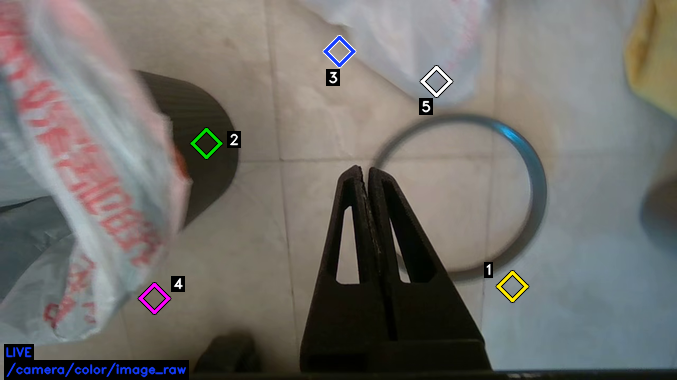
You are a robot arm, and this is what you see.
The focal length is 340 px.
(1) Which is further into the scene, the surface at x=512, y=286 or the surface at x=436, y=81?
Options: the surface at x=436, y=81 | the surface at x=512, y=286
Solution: the surface at x=512, y=286
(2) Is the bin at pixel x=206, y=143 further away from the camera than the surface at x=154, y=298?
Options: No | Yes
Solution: No
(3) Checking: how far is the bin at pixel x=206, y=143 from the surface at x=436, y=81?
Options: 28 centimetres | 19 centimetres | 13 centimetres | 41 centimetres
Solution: 28 centimetres
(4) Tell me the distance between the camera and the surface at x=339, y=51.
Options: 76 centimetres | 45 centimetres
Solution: 45 centimetres
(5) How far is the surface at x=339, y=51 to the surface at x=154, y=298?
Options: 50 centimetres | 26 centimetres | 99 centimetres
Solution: 50 centimetres
